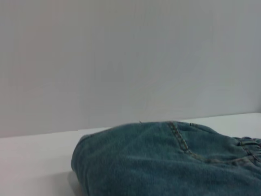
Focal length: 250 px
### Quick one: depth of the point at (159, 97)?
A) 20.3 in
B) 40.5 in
A)

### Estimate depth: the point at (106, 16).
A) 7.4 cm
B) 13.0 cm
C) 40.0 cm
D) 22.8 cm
C)

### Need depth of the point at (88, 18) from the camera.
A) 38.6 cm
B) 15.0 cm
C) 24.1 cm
A)

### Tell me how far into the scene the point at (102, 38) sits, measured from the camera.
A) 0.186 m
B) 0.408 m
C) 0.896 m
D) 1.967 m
B)

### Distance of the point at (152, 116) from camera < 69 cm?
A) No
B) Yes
B)

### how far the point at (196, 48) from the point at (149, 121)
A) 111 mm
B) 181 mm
B)

